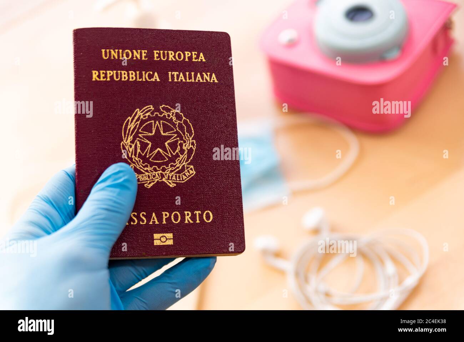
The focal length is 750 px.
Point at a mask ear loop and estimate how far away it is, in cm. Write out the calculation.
Position in the image: (339, 168)
Endpoints: (306, 114), (336, 179)
Size in pixels = √((336 - 306)² + (179 - 114)²) = 72 px
True size ≈ 6.0 cm
Distance = focal length × true size / size in pixels = 750 × 6.0 / 72 = 62.5 cm
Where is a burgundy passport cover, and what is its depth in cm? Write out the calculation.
Position in the image: (162, 135)
Endpoints: (129, 29), (197, 254)
Size in pixels = √((197 - 129)² + (254 - 29)²) = 235 px
True size ≈ 13.8 cm
Distance = focal length × true size / size in pixels = 750 × 13.8 / 235 = 44.0 cm
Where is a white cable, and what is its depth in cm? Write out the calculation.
Position in the image: (366, 251)
Endpoints: (269, 264), (427, 265)
Size in pixels = √((427 - 269)² + (265 - 264)²) = 158 px
True size ≈ 11.8 cm
Distance = focal length × true size / size in pixels = 750 × 11.8 / 158 = 56.0 cm
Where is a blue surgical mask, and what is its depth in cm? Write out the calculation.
Position in the image: (269, 162)
Endpoints: (240, 172), (358, 144)
Size in pixels = √((358 - 240)² + (172 - 144)²) = 121 px
True size ≈ 10.1 cm
Distance = focal length × true size / size in pixels = 750 × 10.1 / 121 = 62.6 cm
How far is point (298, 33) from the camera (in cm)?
63.6
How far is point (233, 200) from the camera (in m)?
0.445
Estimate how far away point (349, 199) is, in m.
0.600
